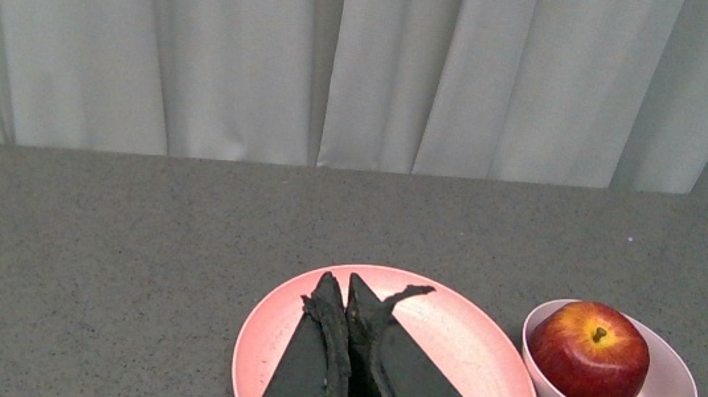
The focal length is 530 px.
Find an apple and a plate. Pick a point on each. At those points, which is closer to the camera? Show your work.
Apple: pixel (592, 352), depth: about 37.3 cm
Plate: pixel (462, 339), depth: about 45.1 cm
Compare the depths: 37.3 < 45.1
Closer: apple
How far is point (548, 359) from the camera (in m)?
0.389
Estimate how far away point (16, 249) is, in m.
0.536
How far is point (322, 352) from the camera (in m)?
0.076
